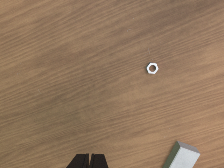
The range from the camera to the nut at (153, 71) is 279 mm.
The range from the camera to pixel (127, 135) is 318 mm.
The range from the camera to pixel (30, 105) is 311 mm.
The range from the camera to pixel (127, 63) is 284 mm.
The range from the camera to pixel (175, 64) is 281 mm.
